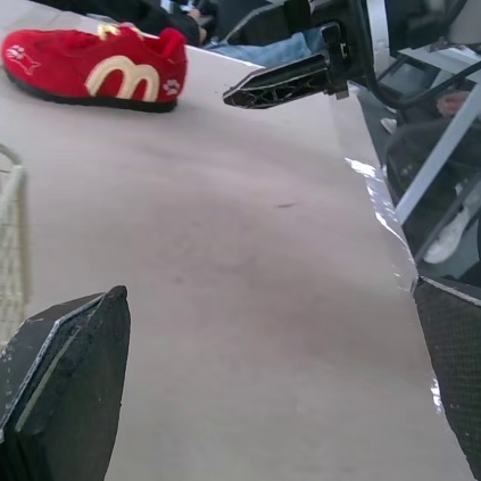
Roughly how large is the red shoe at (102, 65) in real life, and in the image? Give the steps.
True size ≈ 15.5 cm
Edge pixels: (3, 60), (185, 71)
Size in pixels = √((185 - 3)² + (71 - 60)²) = 182 px
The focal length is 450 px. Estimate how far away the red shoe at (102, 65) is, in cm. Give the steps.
Depth = focal length · true size / size in pixels = 450 · 15.5 / 182 = 38.3 cm
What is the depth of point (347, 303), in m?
0.293
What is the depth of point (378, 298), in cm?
30.3
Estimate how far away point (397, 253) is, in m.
0.348
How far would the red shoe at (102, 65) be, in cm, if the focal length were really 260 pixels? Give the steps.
Depth = focal length · true size / size in pixels = 260 · 15.5 / 182 = 22.1 cm
